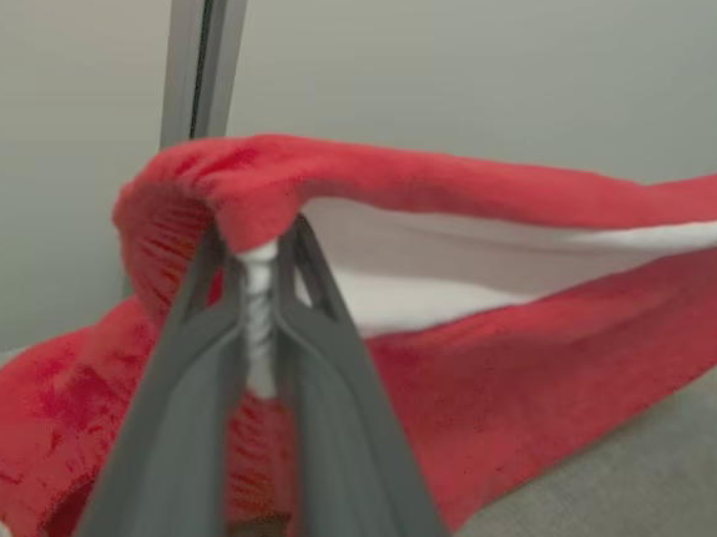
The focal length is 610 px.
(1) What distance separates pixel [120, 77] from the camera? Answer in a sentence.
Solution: Pixel [120, 77] sits about 17.4 inches away.
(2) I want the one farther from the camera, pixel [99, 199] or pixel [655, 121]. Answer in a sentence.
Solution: That's pixel [655, 121].
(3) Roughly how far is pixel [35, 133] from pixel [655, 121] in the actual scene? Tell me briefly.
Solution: Approximately 31.1 inches.
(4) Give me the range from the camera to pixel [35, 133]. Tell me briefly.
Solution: Close to 17.1 inches.
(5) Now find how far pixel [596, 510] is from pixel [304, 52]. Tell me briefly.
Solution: Roughly 16.1 inches in a straight line.
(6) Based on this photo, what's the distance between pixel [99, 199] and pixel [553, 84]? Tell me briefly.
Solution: Best guess: 20.4 inches.
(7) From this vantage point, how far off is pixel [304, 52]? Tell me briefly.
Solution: Approximately 20.5 inches.
